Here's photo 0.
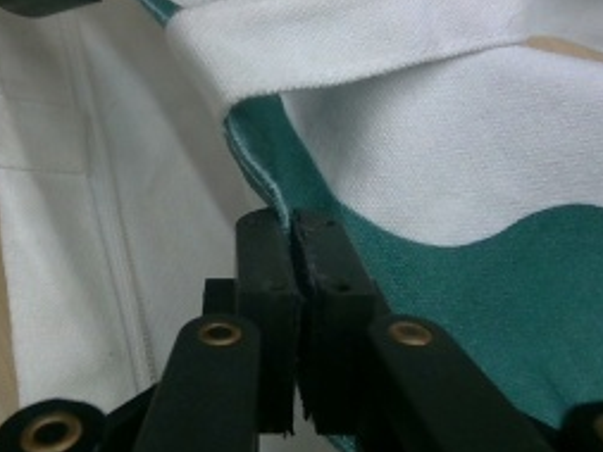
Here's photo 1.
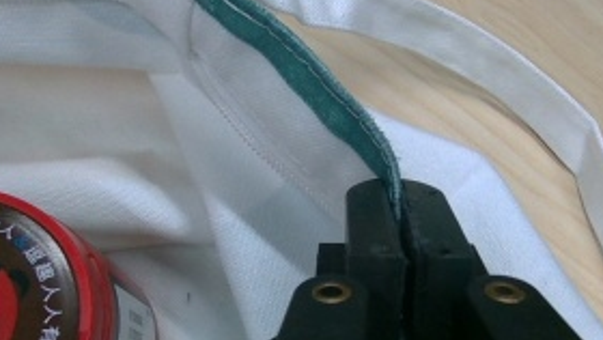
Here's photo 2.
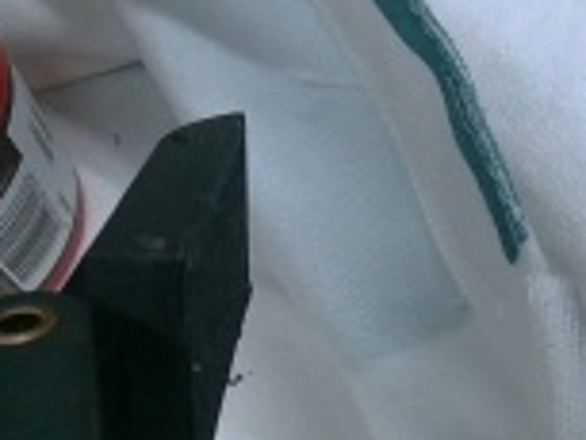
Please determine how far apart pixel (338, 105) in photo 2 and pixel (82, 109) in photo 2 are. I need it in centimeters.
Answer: About 9.2 cm
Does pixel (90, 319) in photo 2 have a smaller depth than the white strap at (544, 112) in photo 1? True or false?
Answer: True
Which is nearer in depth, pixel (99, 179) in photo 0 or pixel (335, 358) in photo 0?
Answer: Pixel (335, 358) in photo 0
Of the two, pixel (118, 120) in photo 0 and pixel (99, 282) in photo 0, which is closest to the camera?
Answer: Pixel (99, 282) in photo 0
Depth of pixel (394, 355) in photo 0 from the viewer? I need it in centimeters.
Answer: About 6.7 cm
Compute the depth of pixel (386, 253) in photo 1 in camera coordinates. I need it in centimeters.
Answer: About 7.4 cm
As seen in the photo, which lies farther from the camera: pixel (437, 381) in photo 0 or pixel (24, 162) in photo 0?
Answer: Pixel (24, 162) in photo 0
